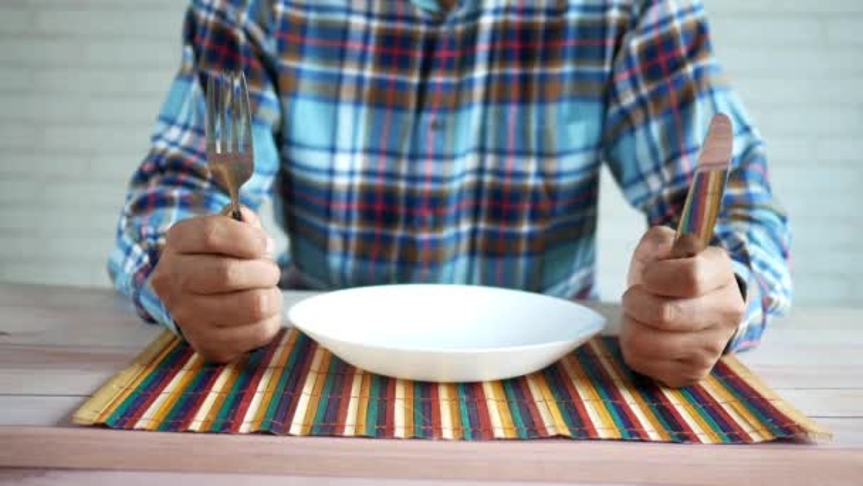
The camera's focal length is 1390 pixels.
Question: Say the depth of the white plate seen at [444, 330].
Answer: Depth: 97.3 centimeters.

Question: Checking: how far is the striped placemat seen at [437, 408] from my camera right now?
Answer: The striped placemat seen at [437, 408] sits about 83.9 centimeters away.

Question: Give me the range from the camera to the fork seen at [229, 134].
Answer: That's 94.4 centimeters.

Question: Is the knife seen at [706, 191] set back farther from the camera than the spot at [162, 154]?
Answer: no

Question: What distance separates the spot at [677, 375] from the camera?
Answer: Its depth is about 88.7 centimeters.

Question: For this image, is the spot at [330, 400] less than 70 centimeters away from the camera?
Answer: no

